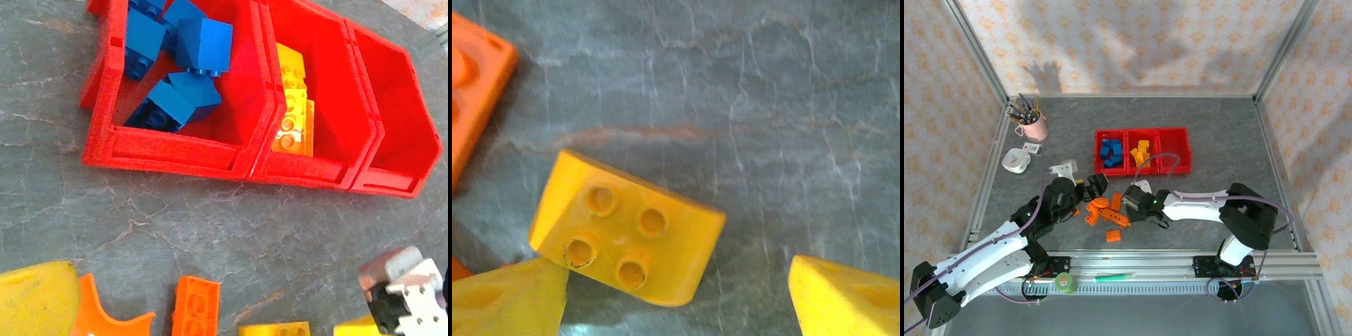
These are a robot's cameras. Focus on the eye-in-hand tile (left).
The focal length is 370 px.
From the lens, the orange brick at (193, 324) is about twenty-four centimetres away.
Measured sideways from the fingers, the position of the orange brick at (193, 324) is four centimetres left.
